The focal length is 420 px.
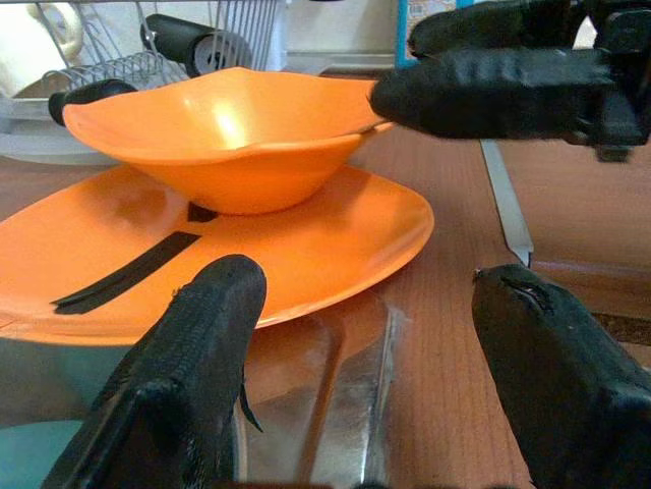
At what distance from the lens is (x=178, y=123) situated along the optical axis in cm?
28.6

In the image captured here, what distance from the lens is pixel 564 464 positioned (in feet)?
0.212

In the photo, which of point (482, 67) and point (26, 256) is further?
point (26, 256)

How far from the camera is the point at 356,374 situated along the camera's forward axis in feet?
0.513

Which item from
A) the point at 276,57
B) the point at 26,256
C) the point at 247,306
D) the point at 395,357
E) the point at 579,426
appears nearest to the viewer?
the point at 579,426

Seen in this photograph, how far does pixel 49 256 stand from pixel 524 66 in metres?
0.220

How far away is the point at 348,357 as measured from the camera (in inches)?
6.46

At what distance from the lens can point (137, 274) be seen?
0.654 ft

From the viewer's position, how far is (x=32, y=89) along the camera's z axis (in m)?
0.415

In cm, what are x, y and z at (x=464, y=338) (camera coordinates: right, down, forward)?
(5.9, 4.0, 17.7)

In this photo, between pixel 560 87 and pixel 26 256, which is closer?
pixel 560 87

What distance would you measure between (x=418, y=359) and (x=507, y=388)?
87 mm

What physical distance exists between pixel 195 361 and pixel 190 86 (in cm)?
28.9

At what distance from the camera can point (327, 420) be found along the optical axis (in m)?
0.142

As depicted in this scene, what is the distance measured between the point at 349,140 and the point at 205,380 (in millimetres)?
148

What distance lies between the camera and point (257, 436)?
140 millimetres

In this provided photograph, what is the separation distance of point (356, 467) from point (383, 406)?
25 mm

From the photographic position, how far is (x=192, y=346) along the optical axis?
0.211ft

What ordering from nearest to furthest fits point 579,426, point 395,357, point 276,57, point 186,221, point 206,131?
1. point 579,426
2. point 395,357
3. point 186,221
4. point 206,131
5. point 276,57

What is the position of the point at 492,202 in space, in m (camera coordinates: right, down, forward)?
(0.114, -0.030, 0.283)

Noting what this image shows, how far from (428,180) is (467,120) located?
0.176 metres

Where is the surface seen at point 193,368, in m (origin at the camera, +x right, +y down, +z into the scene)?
(-0.020, 0.018, 0.061)
